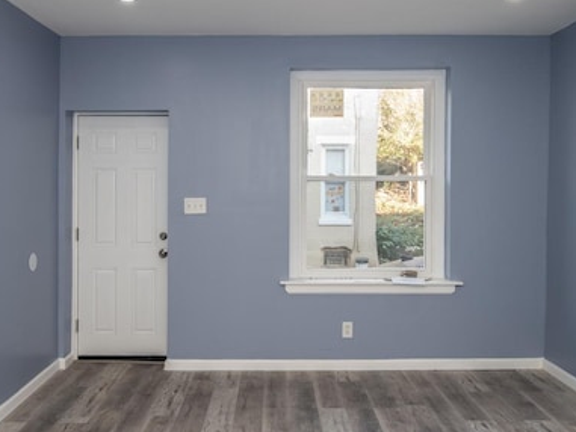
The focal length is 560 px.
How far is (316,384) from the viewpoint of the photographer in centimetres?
405

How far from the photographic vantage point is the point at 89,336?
456 cm

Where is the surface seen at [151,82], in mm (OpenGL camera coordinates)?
(-1044, 1028, -4320)

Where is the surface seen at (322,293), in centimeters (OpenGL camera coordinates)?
(27, -60, -434)

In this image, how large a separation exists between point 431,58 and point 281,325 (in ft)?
7.75

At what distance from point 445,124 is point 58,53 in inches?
119

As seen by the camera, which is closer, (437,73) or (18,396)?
(18,396)

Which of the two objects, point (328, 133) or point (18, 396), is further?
point (328, 133)

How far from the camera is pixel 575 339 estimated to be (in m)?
3.93

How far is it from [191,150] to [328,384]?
203 centimetres

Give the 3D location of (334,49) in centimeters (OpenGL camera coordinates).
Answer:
(36, 128, -429)

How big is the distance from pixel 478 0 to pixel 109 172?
9.79 feet

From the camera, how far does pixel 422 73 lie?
437 cm

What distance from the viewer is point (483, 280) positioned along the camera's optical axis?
14.2 ft

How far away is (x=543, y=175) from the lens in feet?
14.2

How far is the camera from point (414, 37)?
14.0 ft

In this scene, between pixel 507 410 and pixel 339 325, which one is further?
pixel 339 325

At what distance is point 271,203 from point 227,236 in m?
0.42

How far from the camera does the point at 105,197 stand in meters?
4.52

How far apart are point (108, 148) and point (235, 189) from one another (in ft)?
3.61

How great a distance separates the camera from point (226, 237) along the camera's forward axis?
14.3ft
